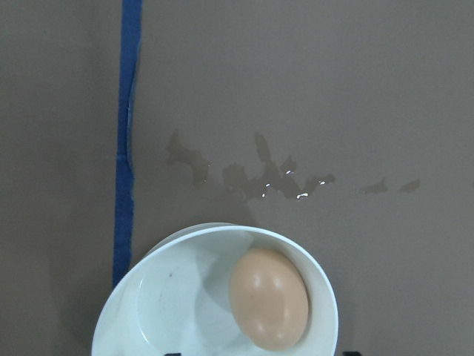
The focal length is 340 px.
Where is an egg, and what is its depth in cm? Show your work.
Position in the image: (267, 325)
Edge pixels: (229, 299), (307, 299)
Span in pixels = 307 − 229 = 78 px
Real span ≈ 4.3 cm
Depth = focal length × real span ÷ span in pixels = 340 × 4.3 ÷ 78 = 18.7 cm
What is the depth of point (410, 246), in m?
0.23
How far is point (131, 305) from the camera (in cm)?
19.7
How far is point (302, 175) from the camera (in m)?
0.21
